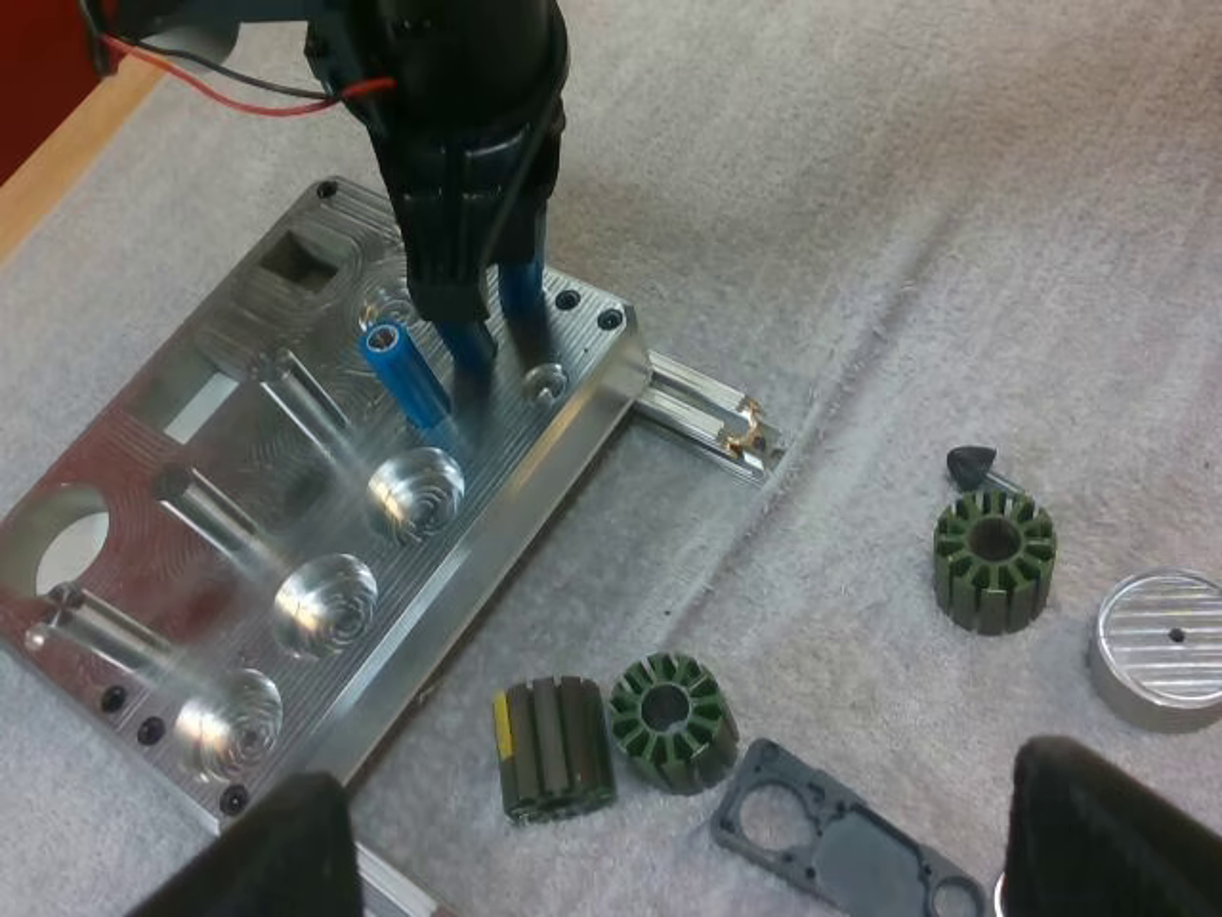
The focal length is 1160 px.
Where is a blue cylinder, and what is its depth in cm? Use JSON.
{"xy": [388, 348], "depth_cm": 40.3}
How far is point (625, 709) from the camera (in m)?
0.395
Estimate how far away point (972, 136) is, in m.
0.520
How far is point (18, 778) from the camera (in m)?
0.464
